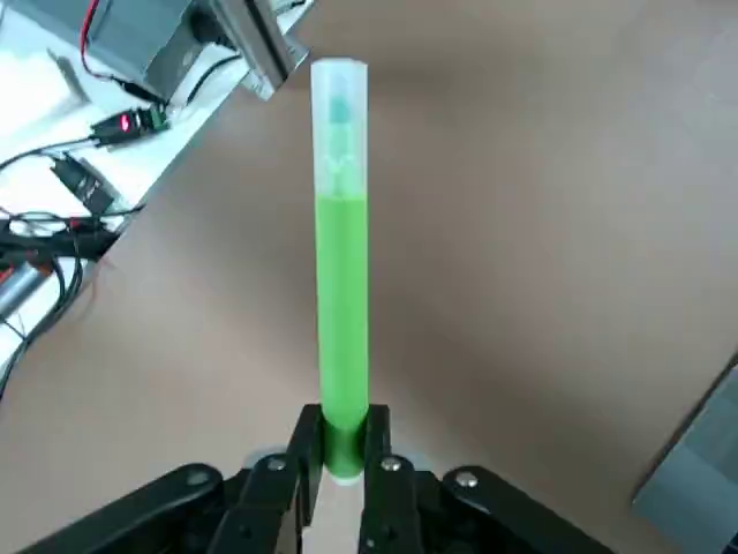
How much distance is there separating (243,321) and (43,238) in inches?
9.61

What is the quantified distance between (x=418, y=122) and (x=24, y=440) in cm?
57.1

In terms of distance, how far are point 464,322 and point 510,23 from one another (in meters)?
0.34

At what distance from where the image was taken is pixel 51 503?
49.5cm

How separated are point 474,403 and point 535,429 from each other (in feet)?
0.22

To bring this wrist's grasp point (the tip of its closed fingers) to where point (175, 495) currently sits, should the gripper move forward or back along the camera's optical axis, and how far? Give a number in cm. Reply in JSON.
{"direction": "back", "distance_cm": 6.0}

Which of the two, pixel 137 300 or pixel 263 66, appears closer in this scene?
pixel 263 66

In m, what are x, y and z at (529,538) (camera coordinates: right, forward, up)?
(0.030, 0.083, -0.047)

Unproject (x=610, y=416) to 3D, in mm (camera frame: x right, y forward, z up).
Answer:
(249, 462, -138)

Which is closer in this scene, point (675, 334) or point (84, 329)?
point (675, 334)

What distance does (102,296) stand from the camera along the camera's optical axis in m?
0.51

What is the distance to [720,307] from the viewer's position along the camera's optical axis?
18.19 inches

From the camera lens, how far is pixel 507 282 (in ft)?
1.57

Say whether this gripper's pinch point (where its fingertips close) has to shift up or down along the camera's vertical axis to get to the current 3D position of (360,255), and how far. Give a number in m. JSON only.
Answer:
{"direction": "up", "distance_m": 0.059}

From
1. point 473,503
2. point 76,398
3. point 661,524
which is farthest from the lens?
point 76,398

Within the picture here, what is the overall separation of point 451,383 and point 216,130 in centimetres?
38.9

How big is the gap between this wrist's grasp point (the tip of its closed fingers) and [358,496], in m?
0.36

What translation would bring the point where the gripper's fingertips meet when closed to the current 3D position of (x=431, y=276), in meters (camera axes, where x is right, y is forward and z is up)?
(0.074, 0.330, 0.058)

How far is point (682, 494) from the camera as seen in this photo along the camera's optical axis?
17.62 inches

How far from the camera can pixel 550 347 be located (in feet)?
1.55

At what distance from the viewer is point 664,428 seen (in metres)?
0.46

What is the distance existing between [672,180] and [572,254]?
0.13m

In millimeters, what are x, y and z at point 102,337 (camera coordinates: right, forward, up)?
(-307, 507, -62)

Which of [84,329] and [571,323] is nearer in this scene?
[571,323]

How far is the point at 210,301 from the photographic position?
50.1cm

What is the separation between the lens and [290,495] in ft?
0.33

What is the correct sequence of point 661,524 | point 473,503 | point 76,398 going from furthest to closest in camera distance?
point 76,398, point 661,524, point 473,503
